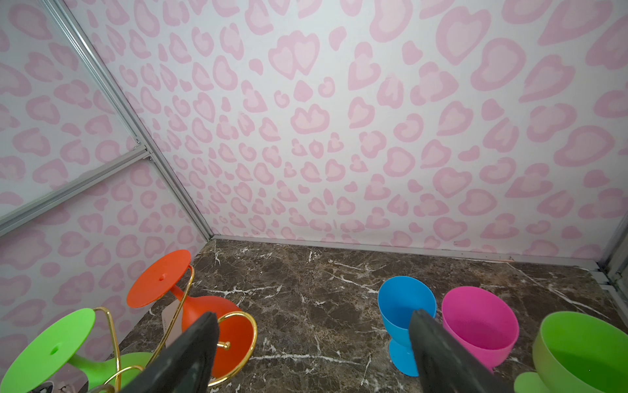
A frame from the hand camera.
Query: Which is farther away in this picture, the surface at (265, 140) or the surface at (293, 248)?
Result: The surface at (293, 248)
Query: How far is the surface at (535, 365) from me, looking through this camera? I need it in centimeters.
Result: Approx. 27.8 cm
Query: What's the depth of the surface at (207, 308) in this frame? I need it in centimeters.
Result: Approx. 30.3 cm
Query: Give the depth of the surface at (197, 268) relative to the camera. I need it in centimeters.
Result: Approx. 79.5 cm
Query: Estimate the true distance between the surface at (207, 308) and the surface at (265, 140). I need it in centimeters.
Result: Approx. 42.2 cm
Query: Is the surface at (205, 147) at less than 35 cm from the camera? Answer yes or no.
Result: No
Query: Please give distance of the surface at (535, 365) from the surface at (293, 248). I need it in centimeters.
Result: Approx. 57.8 cm
